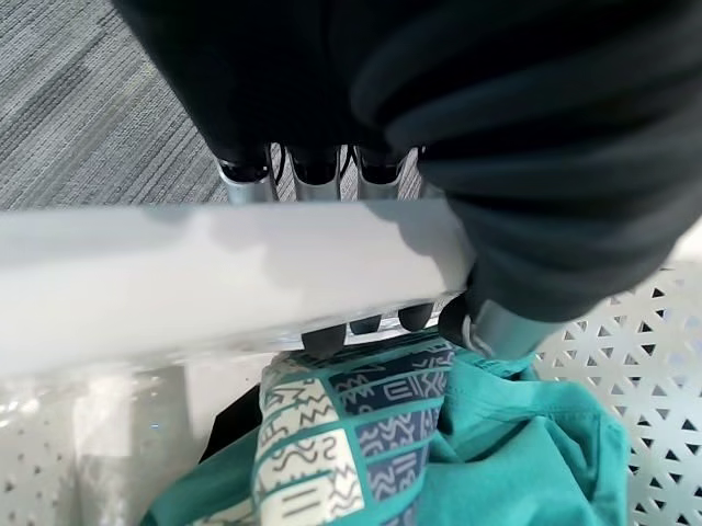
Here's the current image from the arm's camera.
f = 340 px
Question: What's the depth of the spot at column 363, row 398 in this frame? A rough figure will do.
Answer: 0.11 metres

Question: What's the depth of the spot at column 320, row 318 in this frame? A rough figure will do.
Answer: 0.08 metres

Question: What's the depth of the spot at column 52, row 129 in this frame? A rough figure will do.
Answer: 0.48 metres

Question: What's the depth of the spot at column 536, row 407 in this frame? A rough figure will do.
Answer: 0.16 metres

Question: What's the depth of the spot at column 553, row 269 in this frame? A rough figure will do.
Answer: 0.07 metres

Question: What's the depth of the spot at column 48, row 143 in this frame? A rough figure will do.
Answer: 0.48 metres

